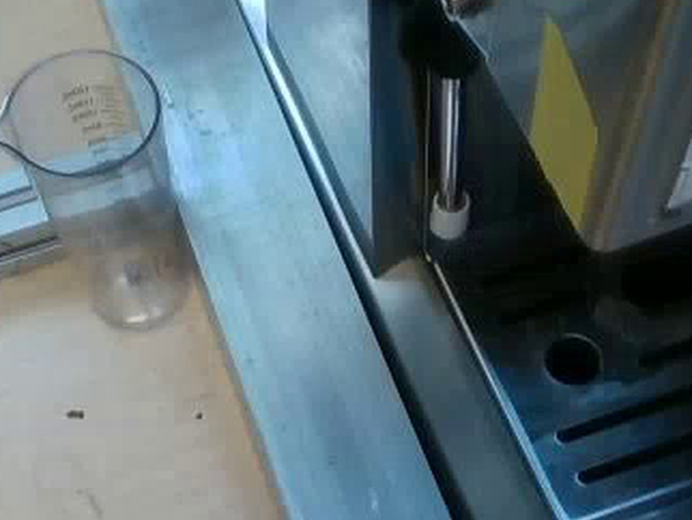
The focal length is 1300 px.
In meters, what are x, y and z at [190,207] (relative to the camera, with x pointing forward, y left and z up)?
(0.491, 0.059, 0.020)

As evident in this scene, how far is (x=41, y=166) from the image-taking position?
1.399 feet

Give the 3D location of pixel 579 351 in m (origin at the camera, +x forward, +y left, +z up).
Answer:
(0.455, -0.081, -0.032)

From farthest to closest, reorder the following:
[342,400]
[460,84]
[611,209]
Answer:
[342,400]
[460,84]
[611,209]

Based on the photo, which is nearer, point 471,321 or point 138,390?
point 471,321

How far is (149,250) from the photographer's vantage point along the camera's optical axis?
481mm

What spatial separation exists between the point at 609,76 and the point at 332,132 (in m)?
0.248

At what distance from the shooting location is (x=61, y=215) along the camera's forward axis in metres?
0.452

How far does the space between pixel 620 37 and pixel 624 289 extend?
250 mm

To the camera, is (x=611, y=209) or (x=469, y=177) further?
(x=469, y=177)

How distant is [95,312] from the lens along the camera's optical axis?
0.529 meters

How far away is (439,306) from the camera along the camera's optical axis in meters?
0.463

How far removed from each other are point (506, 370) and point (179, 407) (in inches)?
5.34

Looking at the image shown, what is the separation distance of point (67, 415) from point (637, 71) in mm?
337

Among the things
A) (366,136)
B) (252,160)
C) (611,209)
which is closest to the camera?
(611,209)

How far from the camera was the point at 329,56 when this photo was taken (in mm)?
437

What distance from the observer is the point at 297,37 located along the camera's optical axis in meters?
0.474

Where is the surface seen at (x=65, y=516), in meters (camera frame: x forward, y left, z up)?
(0.483, 0.106, -0.097)

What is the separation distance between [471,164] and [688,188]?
0.583 feet

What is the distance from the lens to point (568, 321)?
45.6cm

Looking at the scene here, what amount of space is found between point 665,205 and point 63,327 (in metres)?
0.320

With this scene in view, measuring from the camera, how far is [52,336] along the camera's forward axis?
0.523 meters

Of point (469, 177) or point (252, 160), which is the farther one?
point (252, 160)
